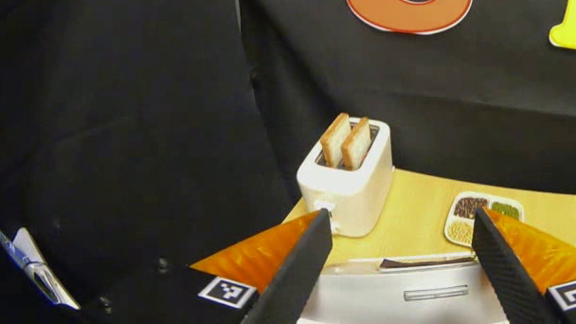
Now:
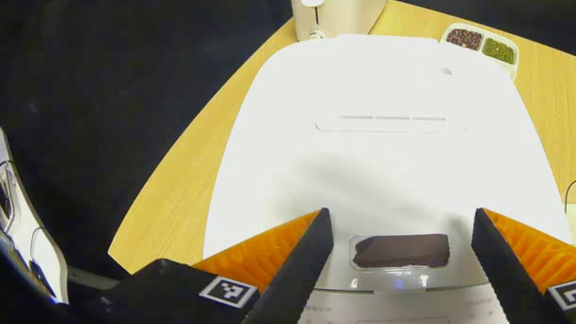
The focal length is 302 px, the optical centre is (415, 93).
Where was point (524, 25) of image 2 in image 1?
[527, 175]
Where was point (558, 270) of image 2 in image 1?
on the gripper
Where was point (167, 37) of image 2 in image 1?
[181, 194]
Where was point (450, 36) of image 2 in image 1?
[457, 208]
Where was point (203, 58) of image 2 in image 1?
[218, 211]
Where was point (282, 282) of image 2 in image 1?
on the gripper
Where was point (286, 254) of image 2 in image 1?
on the gripper
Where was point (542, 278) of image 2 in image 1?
on the gripper
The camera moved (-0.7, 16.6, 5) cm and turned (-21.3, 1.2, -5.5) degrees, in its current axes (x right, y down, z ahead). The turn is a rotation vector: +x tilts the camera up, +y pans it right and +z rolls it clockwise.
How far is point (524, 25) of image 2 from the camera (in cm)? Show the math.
Match in image 1: (527, 175)
Lens distortion: too large to triangulate
Depth by eye: about 69.5 cm
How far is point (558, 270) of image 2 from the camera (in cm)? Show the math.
Match in image 1: it moves with the camera, so can't triangulate
Depth by eye: about 8.6 cm
